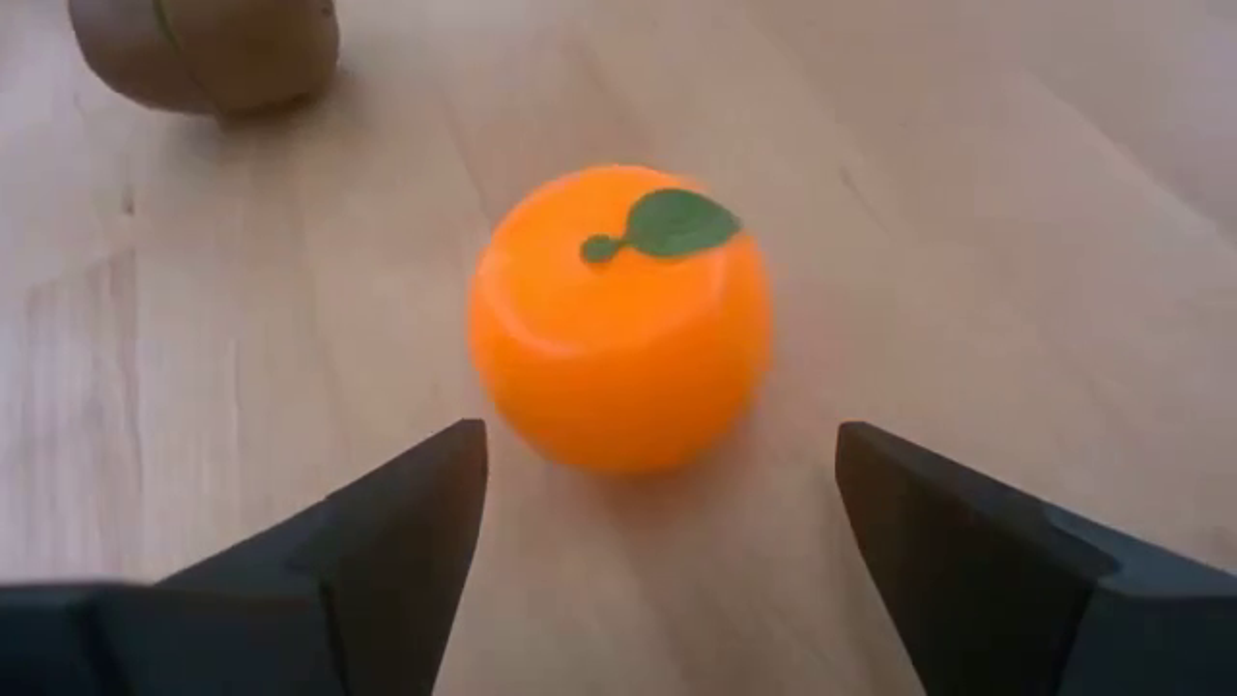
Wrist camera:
(1) Is the toy orange at (x=621, y=308) farther from the camera or closer to it than the fruit at (x=200, y=57)?
Solution: Closer.
(2) Is the width of the toy orange at (x=621, y=308) shorter than 0.1 m?
Solution: Yes.
(3) To bring the fruit at (x=200, y=57) over to the toy orange at (x=621, y=308), does the robot need to move it down or up in the image?
Solution: Down.
(4) Locate the toy orange at (x=621, y=308) first; is the fruit at (x=200, y=57) on its left or right side in the image?
Solution: Left.
